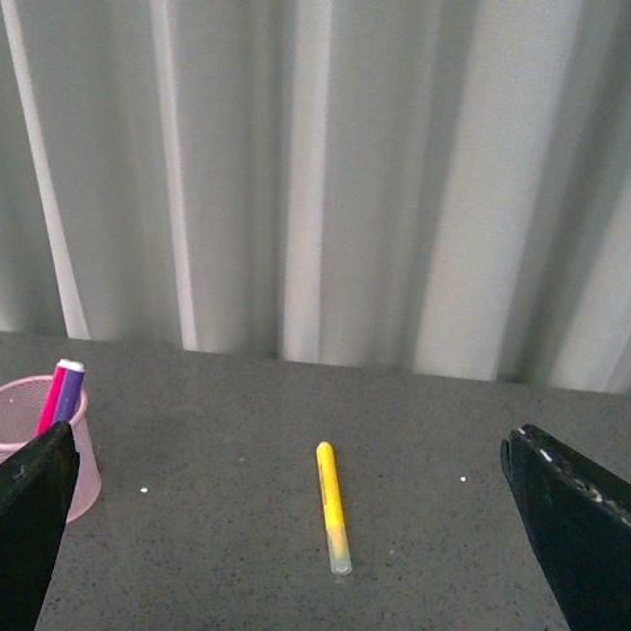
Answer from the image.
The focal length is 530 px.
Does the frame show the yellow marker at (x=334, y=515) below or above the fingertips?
below
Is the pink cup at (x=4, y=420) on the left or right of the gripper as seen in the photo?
left
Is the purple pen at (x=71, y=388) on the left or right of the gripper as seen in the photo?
left
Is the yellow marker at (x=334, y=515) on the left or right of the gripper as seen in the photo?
right
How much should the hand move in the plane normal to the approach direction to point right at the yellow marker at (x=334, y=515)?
right by 7.0 cm, then down by 28.5 cm
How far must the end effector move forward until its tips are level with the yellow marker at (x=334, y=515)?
~21.7 cm
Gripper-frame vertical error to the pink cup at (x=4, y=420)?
down by 21.8 cm
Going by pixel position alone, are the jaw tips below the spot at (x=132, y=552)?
no
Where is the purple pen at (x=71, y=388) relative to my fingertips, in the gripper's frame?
left by 14.4 cm, then down by 18.8 cm, then forward by 26.1 cm
